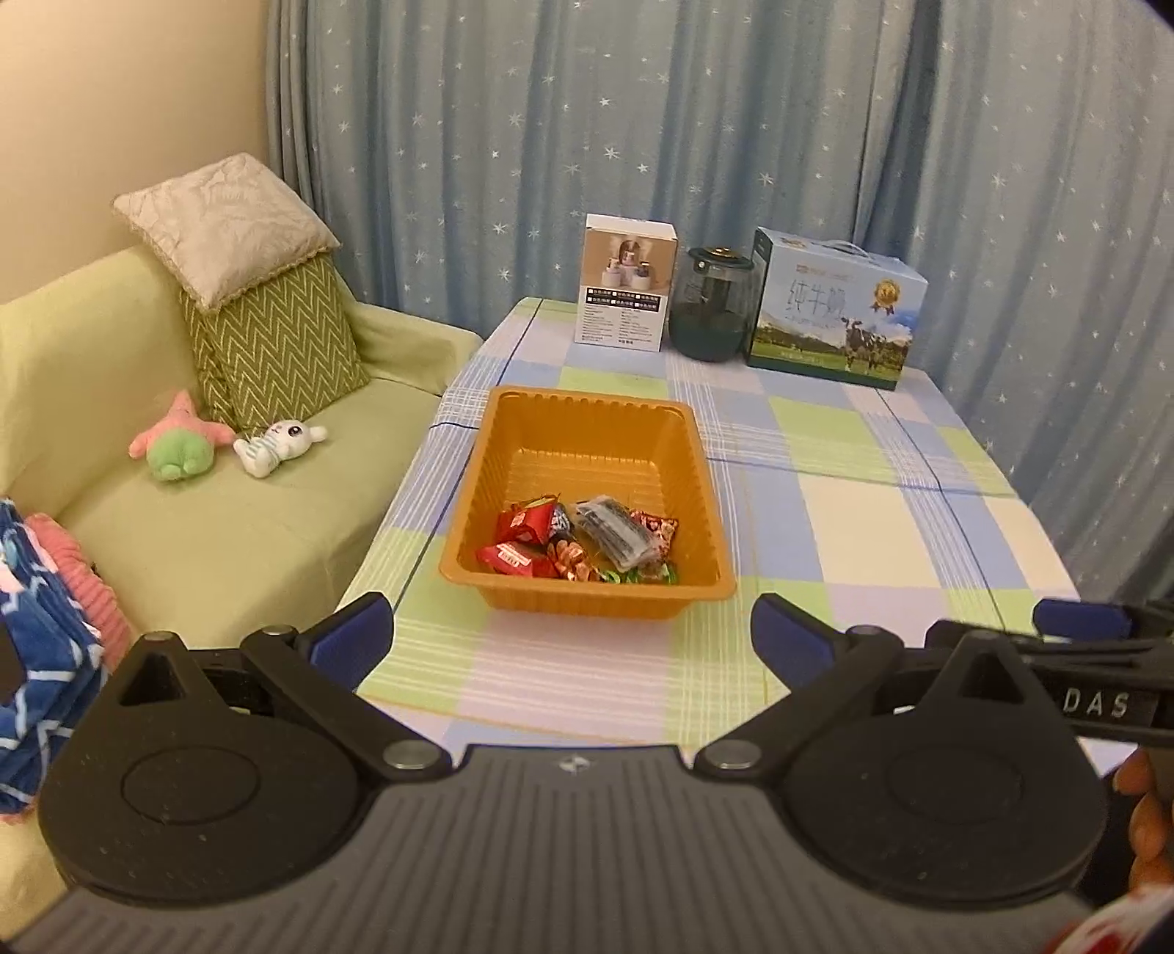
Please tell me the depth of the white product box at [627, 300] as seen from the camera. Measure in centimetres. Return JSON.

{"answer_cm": 79.2}

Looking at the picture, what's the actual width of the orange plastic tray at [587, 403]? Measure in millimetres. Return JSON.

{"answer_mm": 217}

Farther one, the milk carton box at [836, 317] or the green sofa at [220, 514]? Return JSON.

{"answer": "green sofa"}

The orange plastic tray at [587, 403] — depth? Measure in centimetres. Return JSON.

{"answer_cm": 58.0}

